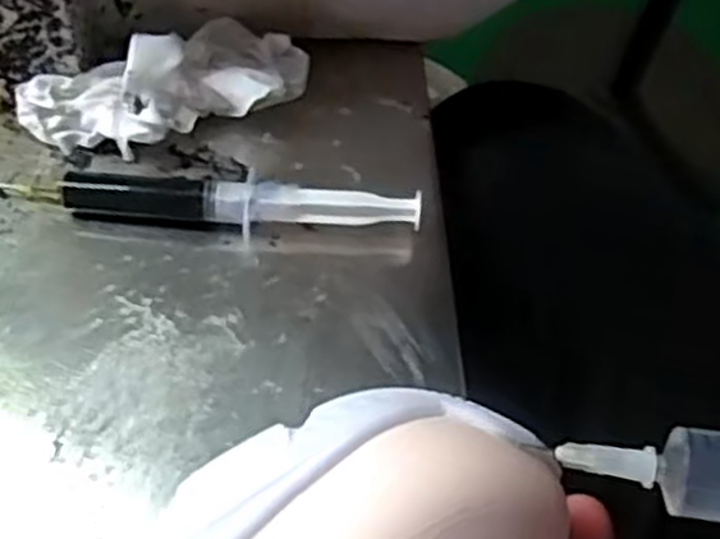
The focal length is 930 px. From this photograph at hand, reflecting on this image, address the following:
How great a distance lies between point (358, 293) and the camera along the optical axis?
37.1 centimetres

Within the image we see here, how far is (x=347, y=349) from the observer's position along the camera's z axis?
0.36m

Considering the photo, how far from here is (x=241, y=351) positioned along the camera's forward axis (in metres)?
0.35

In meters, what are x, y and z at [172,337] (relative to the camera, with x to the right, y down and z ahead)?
(-0.072, 0.026, 0.353)

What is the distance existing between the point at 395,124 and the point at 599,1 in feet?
3.06

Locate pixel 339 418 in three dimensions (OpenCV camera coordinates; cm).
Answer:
(-0.4, 2.9, 18.1)

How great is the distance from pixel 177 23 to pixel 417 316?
0.579 feet

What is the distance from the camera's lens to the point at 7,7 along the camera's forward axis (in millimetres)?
357

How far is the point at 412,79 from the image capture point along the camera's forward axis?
1.428 feet

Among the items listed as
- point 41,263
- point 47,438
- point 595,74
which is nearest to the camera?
point 47,438

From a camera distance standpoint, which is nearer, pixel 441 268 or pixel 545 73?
pixel 441 268

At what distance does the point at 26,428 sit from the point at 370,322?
0.13 m

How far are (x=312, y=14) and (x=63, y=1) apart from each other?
116 mm

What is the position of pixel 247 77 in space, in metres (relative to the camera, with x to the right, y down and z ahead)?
(-0.048, -0.082, 0.391)

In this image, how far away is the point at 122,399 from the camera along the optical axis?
0.34 meters

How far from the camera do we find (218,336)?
0.35 m

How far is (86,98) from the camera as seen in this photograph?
383mm

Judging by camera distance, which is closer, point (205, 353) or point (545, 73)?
point (205, 353)

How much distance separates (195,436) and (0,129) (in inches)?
6.66

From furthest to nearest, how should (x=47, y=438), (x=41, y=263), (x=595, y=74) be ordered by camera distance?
(x=595, y=74) → (x=41, y=263) → (x=47, y=438)

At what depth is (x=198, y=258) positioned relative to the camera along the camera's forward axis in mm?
373

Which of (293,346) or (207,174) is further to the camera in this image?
(207,174)
